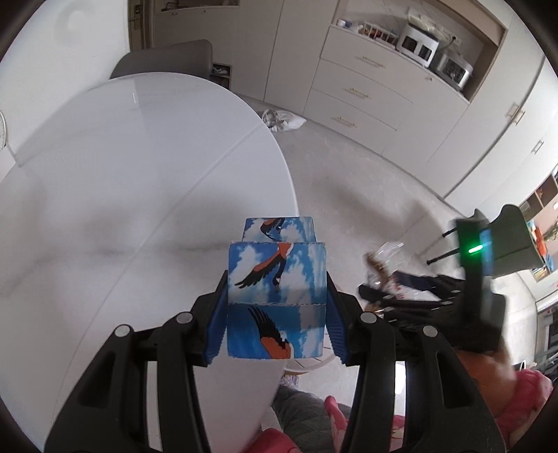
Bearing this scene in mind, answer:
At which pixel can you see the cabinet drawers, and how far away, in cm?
(362, 94), 132.4 cm

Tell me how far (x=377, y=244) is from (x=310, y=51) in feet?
4.89

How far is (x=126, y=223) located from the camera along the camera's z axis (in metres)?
0.26

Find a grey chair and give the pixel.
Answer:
[167, 59]

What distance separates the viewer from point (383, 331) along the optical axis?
6.6 cm

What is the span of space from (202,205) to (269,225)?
199 millimetres

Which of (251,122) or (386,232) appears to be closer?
(251,122)

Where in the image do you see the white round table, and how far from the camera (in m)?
[122, 181], 0.292 m

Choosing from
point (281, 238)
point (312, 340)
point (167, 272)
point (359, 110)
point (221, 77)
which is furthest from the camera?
point (221, 77)

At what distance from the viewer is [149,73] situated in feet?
1.75

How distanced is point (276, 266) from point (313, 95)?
1847 mm

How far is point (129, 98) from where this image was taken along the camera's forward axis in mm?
433

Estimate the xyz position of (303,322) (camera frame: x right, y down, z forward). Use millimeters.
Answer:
(13, 44, 92)

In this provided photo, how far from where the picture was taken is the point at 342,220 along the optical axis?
1256mm

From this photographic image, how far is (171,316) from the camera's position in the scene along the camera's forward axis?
215mm

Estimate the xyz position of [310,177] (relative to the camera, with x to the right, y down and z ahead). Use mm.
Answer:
(230, -340, 1392)

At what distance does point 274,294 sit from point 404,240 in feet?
4.81

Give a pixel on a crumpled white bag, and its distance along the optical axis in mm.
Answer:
[282, 119], 1577 mm

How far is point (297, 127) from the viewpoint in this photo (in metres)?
1.65

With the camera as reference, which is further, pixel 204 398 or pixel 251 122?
pixel 251 122

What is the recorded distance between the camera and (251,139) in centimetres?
38.7
